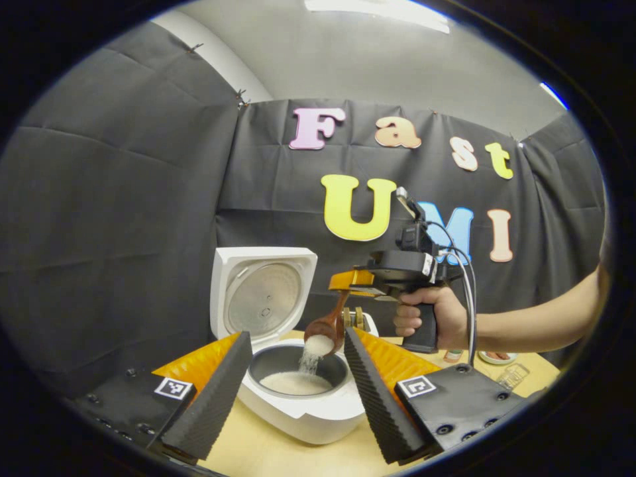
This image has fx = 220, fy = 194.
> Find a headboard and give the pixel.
no headboard visible
